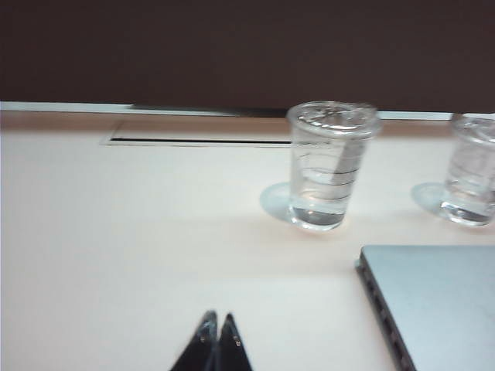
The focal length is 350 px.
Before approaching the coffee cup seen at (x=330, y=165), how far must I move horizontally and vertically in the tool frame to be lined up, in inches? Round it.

right by 3 inches, down by 3 inches

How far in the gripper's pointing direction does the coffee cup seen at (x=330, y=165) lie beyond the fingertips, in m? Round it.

0.26 meters

